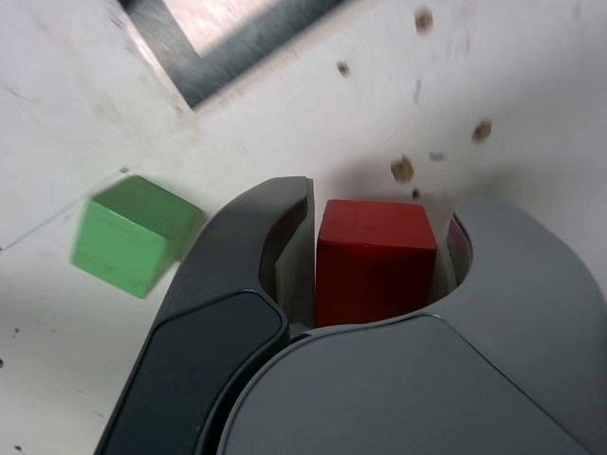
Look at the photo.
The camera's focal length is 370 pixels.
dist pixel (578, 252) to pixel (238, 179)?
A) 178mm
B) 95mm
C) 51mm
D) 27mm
A) 178mm

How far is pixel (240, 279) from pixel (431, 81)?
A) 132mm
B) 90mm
A) 132mm

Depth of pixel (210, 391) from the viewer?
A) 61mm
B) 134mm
A) 61mm

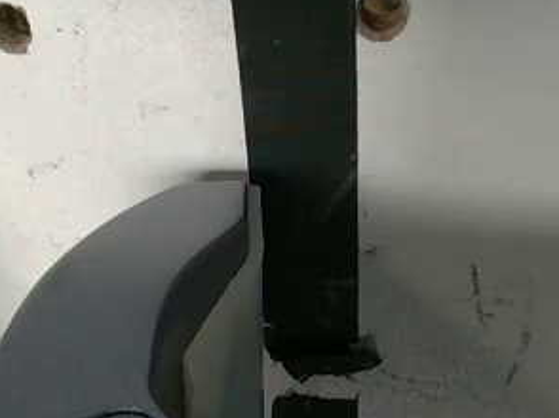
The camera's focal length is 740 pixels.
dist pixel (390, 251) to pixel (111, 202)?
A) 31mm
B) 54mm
B) 54mm

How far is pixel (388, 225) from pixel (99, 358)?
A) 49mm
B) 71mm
B) 71mm

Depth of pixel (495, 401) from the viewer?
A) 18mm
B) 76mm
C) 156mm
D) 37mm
C) 156mm

